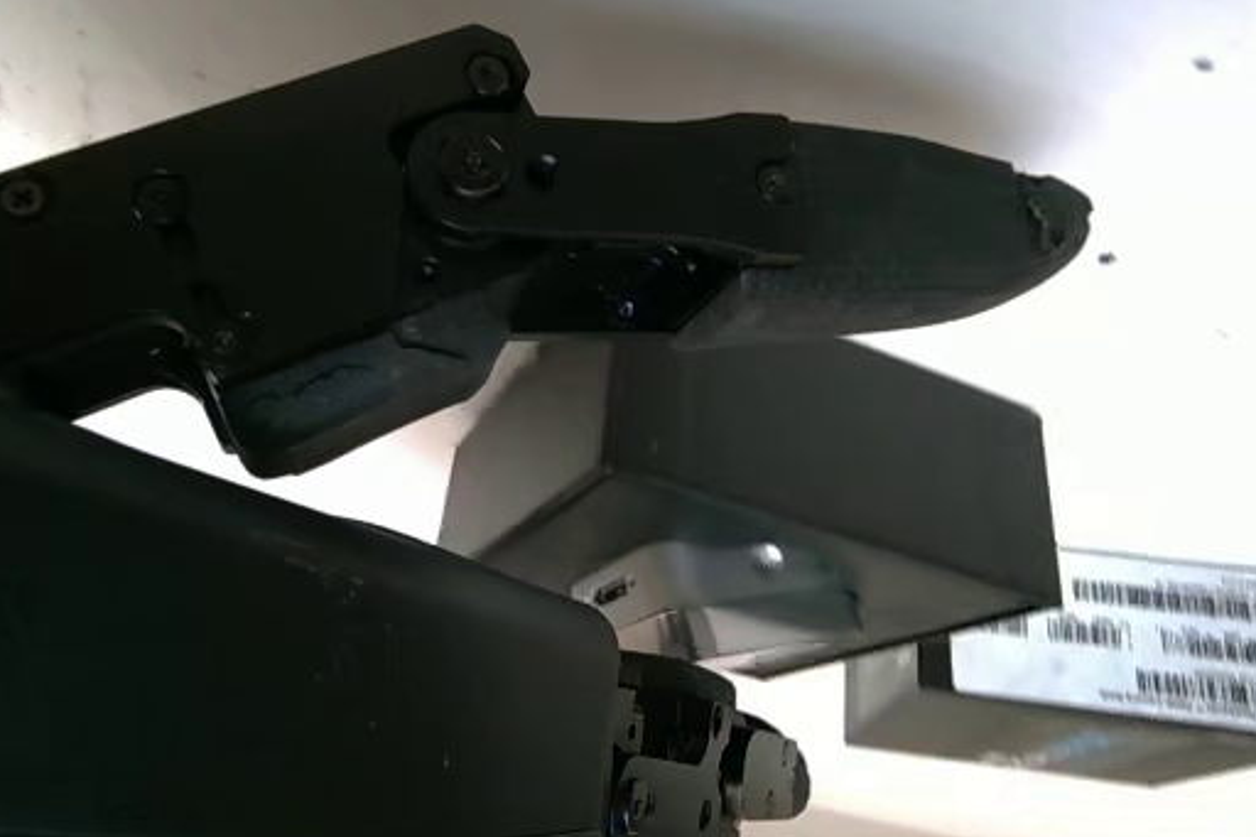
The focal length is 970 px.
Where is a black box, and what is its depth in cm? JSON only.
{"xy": [769, 509], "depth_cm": 14.5}
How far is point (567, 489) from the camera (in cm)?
14.6
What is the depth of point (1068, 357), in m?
0.165
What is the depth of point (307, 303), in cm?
7.7
